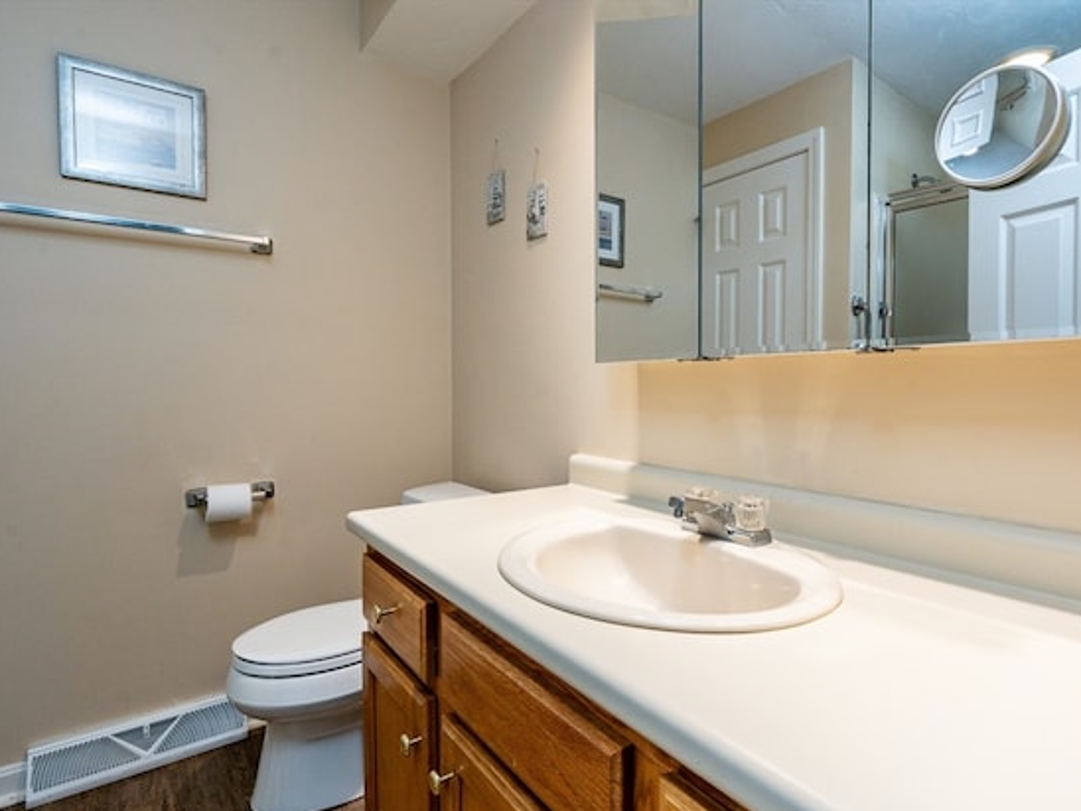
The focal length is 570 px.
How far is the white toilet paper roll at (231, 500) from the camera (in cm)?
164.1
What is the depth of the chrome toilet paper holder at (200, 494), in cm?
170.8
